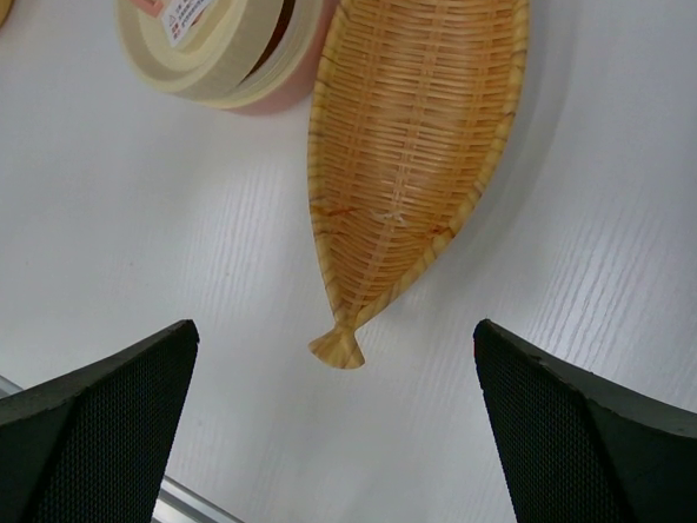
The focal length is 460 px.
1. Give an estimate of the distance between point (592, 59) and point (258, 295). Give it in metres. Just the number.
0.239
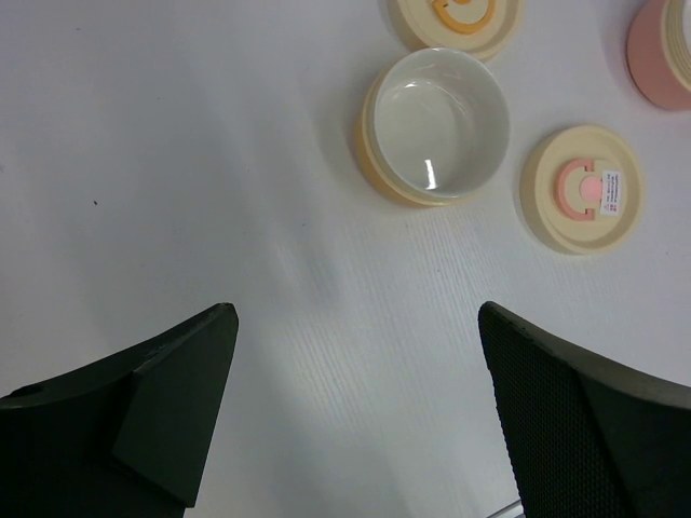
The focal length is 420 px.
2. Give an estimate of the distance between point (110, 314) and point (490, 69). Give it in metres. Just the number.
0.367
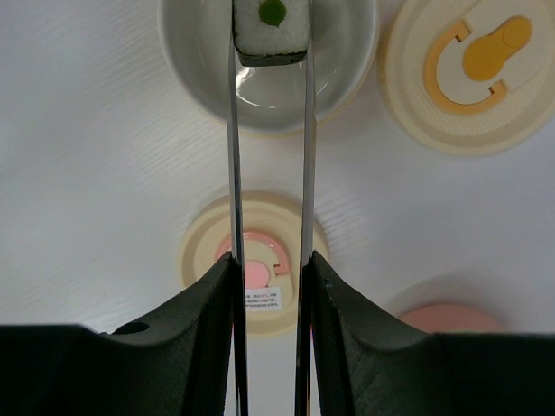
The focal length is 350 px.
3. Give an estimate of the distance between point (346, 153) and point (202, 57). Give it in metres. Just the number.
0.112
